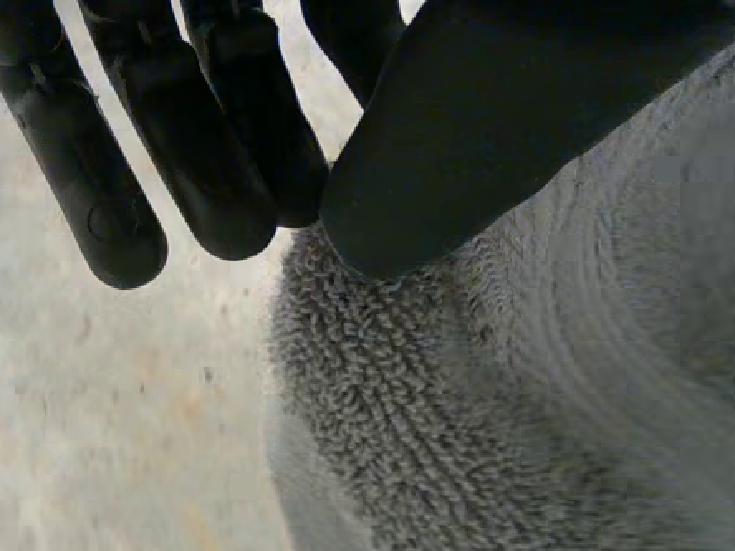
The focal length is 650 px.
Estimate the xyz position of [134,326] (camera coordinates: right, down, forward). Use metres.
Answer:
(-0.230, 0.051, 0.626)

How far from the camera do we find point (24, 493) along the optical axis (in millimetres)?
541

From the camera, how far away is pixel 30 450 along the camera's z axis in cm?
56.3

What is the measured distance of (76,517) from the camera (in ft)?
1.726

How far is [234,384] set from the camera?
58.1 cm

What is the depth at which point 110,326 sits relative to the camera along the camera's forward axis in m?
0.629

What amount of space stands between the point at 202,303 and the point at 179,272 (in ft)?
0.164

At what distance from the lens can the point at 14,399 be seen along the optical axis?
23.36 inches

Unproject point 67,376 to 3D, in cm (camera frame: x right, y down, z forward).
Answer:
(-28.9, 9.7, 60.2)

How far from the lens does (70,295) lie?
65.4 cm

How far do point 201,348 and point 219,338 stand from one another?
1.9 cm

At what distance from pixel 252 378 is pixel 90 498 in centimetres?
17.0

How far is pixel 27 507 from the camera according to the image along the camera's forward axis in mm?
534

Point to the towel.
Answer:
(576, 444)
